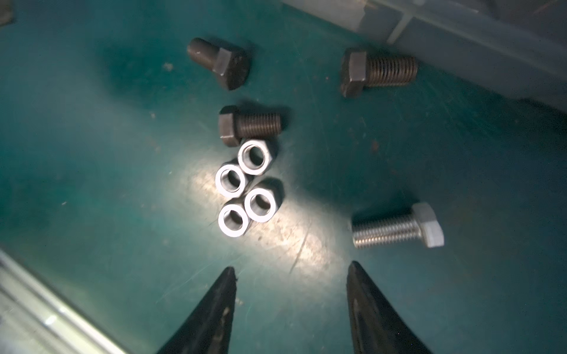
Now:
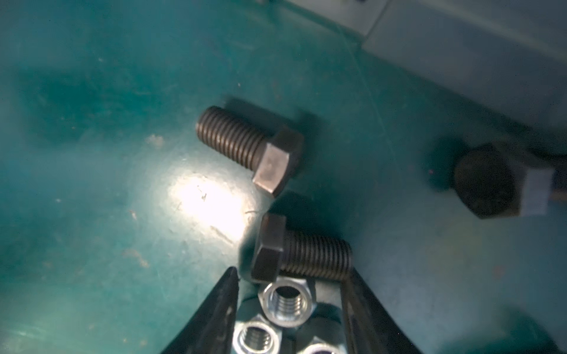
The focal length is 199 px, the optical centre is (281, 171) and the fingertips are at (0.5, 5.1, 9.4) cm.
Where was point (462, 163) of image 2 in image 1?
[340, 67]
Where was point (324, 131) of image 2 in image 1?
[262, 55]
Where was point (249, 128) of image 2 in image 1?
[213, 46]
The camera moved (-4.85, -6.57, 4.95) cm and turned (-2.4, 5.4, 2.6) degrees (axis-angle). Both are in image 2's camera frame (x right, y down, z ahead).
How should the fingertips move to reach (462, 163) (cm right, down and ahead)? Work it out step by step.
Match in image 1: (340, 67)
Lens distortion: small
With the camera's turn undone = (340, 67) rotated by (2.4, -5.4, -2.6) degrees = (316, 56)
Parallax in x = 316 - 462 = -146 px
Pixels from centre = 316 - 281 = 35 px
Depth = (focal length * move right - pixels from centre * move ahead) / parallax = (199 * (-4.85) - 35 * 4.95) / (-146) = (-965.15 - 173.25) / (-146) = -1138.4 / (-146) = 7.8 cm
Right of the camera = (x - centre x) * depth / focal length = (462 - 281) * 7.8 / 199 = 7.1 cm
Down from the camera = (y - centre y) * depth / focal length = (163 - 171) * 7.8 / 199 = -0.3 cm
From the fingertips = (right, down, depth) - fingertips = (7.1, -0.3, 7.8) - (0.5, 5.1, 9.4) = (6.6, -5.4, -1.6) cm
Between the fingers? no
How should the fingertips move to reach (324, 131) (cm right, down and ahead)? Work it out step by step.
Match in image 1: (262, 55)
Lens distortion: small, but non-square pixels can throw off triangulation
Depth: about 8.6 cm
Right of the camera = (x - centre x) * depth / focal length = (324 - 281) * 8.6 / 199 = 1.9 cm
Down from the camera = (y - centre y) * depth / focal length = (131 - 171) * 8.6 / 199 = -1.7 cm
From the fingertips = (right, down, depth) - fingertips = (1.9, -1.7, 8.6) - (0.5, 5.1, 9.4) = (1.4, -6.8, -0.8) cm
Between the fingers? no
